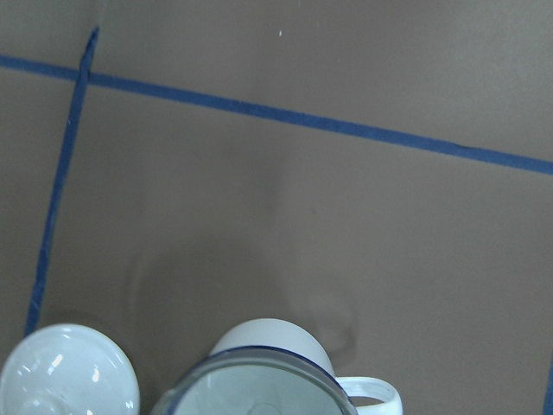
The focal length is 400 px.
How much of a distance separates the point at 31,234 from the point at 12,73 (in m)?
0.14

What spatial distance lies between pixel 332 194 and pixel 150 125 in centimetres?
15.5

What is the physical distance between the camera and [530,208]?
1.003 feet

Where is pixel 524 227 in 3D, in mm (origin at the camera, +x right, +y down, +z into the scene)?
(190, 14, 305)

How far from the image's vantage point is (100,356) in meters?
0.31

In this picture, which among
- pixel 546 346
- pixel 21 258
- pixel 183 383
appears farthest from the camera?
pixel 21 258

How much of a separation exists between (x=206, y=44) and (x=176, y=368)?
25.9 cm

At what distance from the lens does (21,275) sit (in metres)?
0.32

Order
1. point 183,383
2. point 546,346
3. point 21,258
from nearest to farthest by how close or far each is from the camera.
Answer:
point 183,383 → point 546,346 → point 21,258

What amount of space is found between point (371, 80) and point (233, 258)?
0.580 ft

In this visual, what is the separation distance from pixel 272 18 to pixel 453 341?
11.36 inches

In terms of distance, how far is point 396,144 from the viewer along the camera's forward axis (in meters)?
0.31

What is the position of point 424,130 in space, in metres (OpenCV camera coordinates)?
(0.115, -0.061, 0.312)

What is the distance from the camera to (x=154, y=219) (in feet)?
1.05

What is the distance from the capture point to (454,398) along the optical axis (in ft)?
1.00

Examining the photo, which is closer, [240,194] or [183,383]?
[183,383]

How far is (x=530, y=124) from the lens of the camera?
1.011 feet

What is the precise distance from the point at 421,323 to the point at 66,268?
0.28 meters

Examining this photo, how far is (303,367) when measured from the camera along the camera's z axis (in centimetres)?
20.6

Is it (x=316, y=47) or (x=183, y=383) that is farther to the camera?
(x=316, y=47)

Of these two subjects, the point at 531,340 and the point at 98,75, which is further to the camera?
the point at 98,75

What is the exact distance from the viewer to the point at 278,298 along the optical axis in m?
0.31

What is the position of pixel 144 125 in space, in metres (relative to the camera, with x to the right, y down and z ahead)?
(-0.106, -0.067, 0.323)
